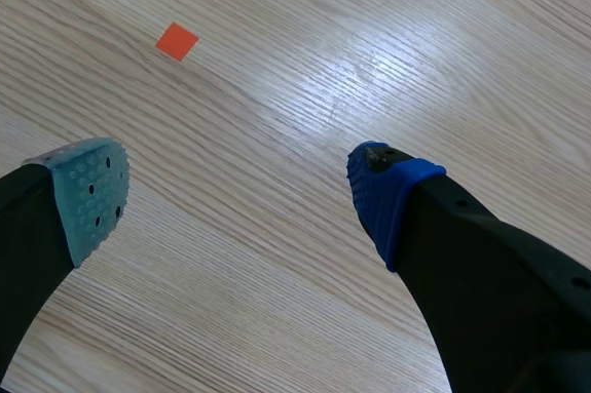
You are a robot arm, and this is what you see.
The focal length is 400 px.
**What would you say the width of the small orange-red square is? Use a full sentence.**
Edge to edge, the small orange-red square spans 2.0 cm.

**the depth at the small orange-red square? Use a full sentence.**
The distance from the camera to the small orange-red square comes out to 25.6 cm.

